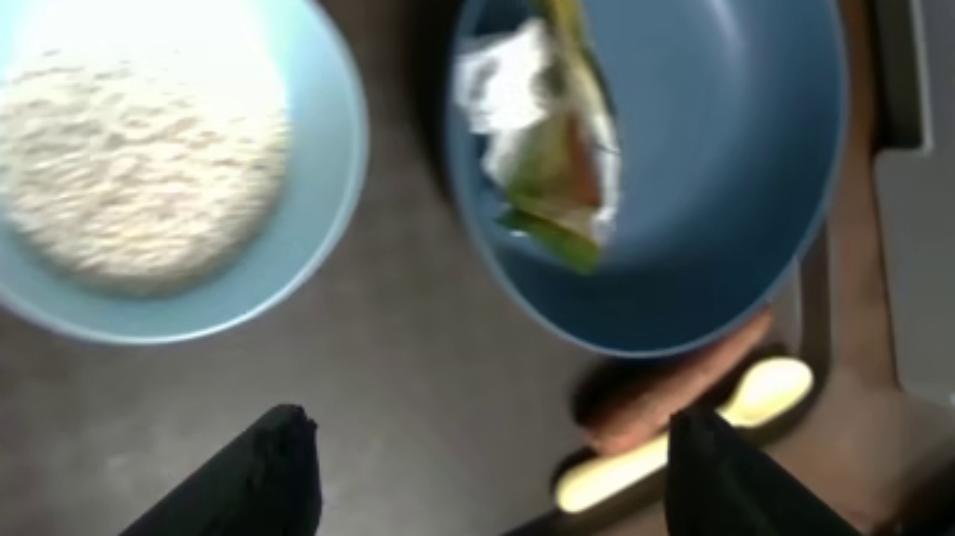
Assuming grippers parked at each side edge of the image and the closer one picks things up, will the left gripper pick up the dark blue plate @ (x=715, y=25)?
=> no
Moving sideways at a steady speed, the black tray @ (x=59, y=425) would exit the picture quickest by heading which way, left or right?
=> left
